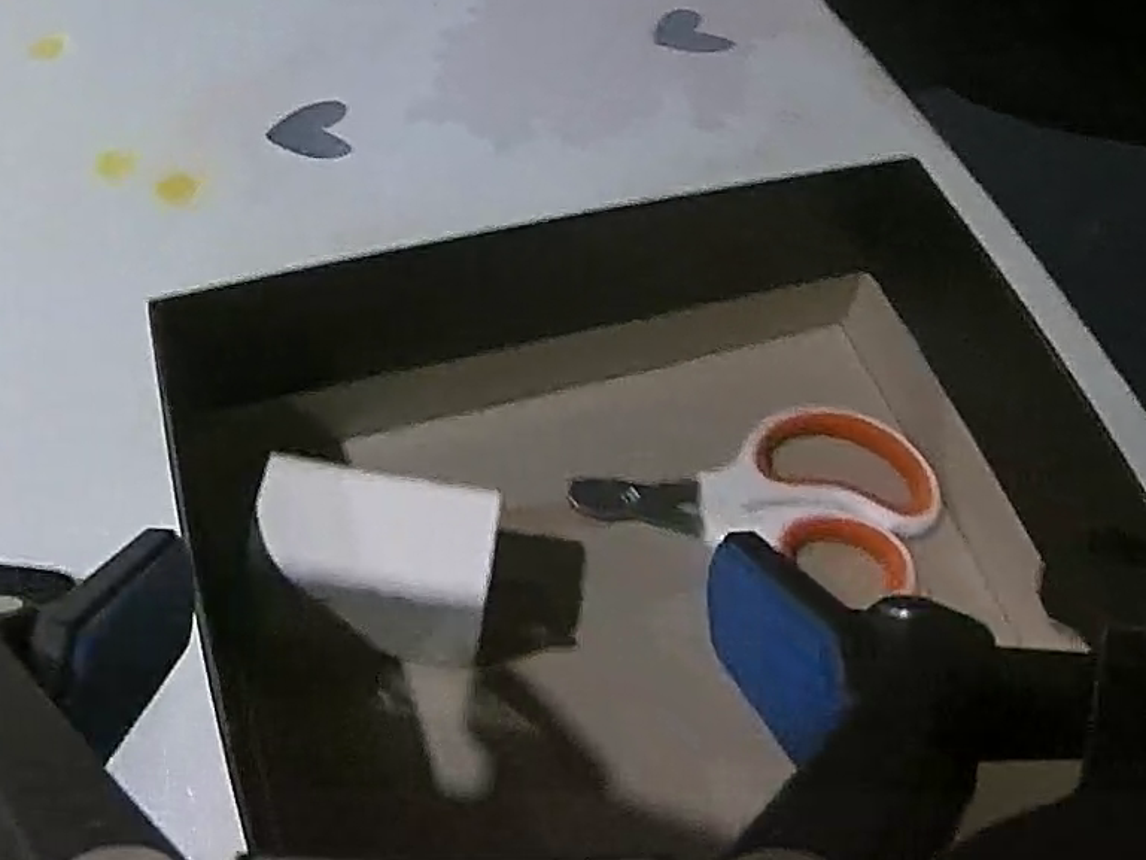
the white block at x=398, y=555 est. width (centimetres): 5
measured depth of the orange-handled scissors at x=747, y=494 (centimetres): 27
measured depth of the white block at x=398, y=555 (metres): 0.22
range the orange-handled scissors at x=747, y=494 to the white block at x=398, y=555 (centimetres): 10
